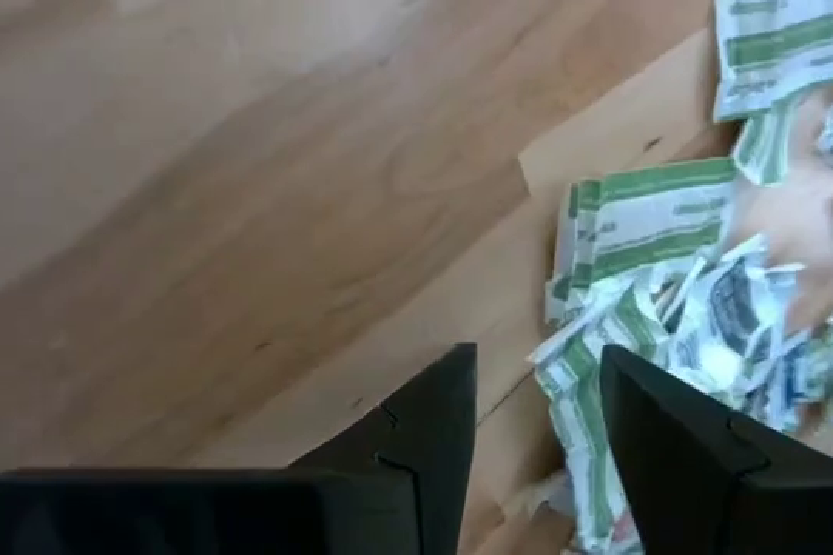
**Question:** Does a rightward nudge carry the long green-striped strip near (761, 47) away from the centre or toward the centre of the image?
A) toward the centre
B) away from the centre
**Answer:** B

**Question:** If this image is rotated 90 degrees clockwise, would the long green-striped strip near (761, 47) end up below or above the gripper?
A) above
B) below
**Answer:** B

